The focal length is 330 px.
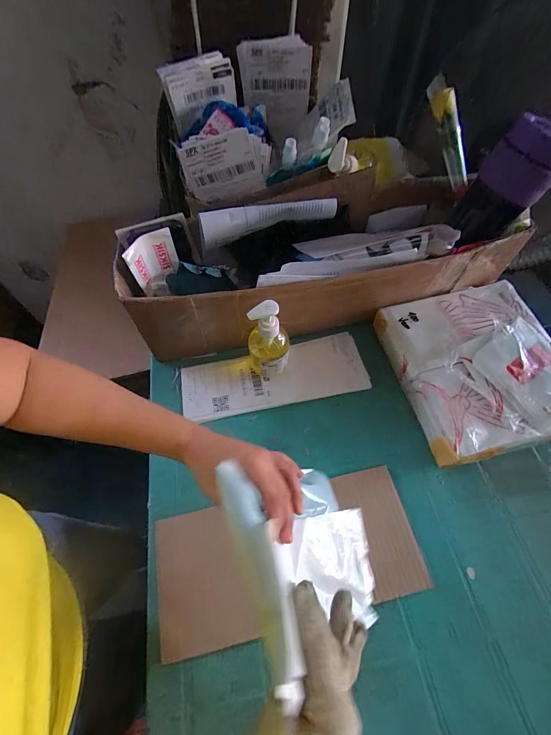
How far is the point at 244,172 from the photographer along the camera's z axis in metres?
0.469

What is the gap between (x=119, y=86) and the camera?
62.8 centimetres

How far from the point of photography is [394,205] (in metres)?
0.573

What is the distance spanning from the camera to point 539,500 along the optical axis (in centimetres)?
45.1

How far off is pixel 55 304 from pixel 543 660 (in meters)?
1.224

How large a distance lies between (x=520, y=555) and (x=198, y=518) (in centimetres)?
41.9

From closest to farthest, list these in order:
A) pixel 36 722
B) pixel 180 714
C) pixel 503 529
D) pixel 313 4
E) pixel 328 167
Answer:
1. pixel 36 722
2. pixel 180 714
3. pixel 503 529
4. pixel 328 167
5. pixel 313 4

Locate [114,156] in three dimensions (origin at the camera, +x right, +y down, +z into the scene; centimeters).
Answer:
(-36.8, -48.3, 74.9)

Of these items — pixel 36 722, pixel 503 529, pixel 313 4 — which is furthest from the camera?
pixel 313 4

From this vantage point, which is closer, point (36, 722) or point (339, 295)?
point (36, 722)

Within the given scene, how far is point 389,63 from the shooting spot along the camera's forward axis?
2.928 feet

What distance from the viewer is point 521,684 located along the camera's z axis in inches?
14.15

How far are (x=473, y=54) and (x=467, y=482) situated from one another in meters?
0.993

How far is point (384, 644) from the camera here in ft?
1.244

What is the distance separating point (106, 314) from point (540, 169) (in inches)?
40.63

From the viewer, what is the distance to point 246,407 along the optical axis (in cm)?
52.3

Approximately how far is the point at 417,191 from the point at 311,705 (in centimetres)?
66.7

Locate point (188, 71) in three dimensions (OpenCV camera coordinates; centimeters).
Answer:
(-13.1, -44.5, 49.1)

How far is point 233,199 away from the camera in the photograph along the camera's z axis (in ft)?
1.671

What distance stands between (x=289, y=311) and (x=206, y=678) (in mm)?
464

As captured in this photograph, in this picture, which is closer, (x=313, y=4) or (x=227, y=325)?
(x=227, y=325)

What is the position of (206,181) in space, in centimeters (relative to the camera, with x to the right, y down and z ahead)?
(-10.1, -27.4, 48.0)

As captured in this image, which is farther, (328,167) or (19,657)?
(328,167)
